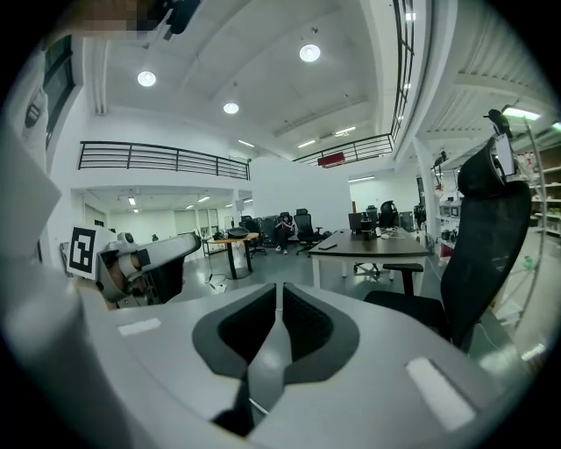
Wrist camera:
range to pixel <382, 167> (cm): 392.3
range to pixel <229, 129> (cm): 510.2
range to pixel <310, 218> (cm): 349.1
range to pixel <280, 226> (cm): 416.6
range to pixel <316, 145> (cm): 805.1
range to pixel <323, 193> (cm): 386.5
